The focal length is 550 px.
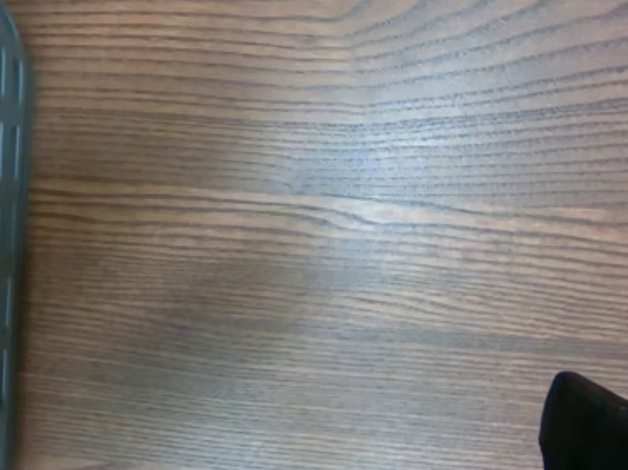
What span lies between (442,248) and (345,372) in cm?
8.9

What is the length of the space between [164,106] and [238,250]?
0.091 metres

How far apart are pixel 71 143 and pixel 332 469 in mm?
241

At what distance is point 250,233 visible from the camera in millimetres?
307

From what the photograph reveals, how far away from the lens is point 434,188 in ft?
1.028

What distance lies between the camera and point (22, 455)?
0.308 m

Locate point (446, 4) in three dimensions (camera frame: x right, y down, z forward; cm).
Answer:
(7.2, -12.7, 30.4)

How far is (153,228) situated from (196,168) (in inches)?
1.67

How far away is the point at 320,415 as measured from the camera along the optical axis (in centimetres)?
32.1

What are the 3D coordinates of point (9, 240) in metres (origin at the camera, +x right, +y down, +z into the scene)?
(-0.153, 0.003, 0.256)

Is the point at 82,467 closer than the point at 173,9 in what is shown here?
No

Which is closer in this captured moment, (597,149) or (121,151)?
(121,151)

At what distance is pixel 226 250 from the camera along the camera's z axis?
1.006 feet

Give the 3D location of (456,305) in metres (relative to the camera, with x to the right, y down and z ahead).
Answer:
(0.079, 0.039, 0.321)

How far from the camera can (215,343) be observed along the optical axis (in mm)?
312

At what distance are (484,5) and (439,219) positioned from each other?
0.394 feet

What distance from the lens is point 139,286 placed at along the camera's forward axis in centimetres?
30.5

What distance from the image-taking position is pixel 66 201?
0.296 metres

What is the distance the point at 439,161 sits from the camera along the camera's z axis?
1.024 feet

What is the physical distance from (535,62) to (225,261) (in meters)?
0.204

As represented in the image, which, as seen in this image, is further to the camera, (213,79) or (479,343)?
(479,343)
